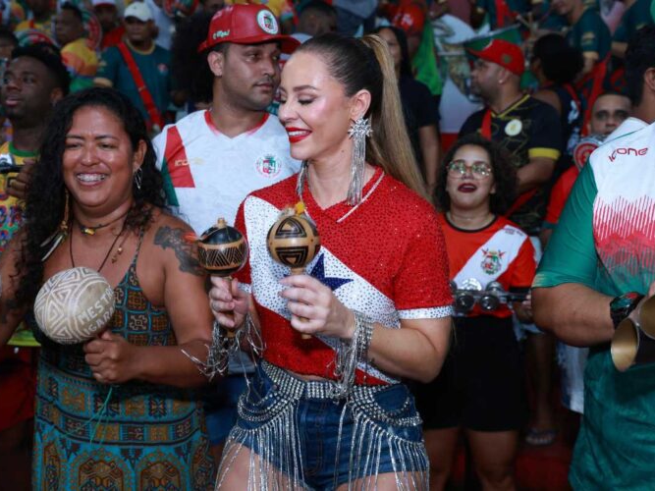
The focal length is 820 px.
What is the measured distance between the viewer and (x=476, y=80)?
6196 mm

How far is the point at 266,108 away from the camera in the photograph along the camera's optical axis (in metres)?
4.35

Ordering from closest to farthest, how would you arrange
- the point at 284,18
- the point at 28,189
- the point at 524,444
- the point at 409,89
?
the point at 28,189, the point at 524,444, the point at 409,89, the point at 284,18

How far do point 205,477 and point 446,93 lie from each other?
5794 millimetres

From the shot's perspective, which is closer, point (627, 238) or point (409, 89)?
point (627, 238)

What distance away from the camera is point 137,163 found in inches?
131

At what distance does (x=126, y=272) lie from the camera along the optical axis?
311 centimetres

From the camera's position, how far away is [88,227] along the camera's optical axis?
3.27 metres

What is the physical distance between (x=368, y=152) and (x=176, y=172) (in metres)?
1.50

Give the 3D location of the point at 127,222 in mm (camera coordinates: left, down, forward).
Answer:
(778, -90, 3210)

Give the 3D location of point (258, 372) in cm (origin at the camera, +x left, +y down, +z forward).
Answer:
(24, 45, 290)

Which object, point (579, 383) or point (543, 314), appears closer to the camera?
point (543, 314)

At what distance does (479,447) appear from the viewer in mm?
4349

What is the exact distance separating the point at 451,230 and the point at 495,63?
1.91 meters

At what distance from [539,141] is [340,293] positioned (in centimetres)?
354

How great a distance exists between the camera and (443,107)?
8.20 m

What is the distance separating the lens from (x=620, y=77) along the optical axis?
21.5 ft

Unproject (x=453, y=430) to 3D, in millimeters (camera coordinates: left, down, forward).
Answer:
(-665, 980, 4351)

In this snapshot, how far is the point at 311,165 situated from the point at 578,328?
1.04 meters

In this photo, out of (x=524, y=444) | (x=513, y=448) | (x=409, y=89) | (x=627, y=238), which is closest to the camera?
(x=627, y=238)

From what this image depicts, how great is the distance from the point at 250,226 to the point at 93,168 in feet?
2.39

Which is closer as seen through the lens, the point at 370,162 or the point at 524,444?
the point at 370,162

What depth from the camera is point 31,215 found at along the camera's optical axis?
10.8ft
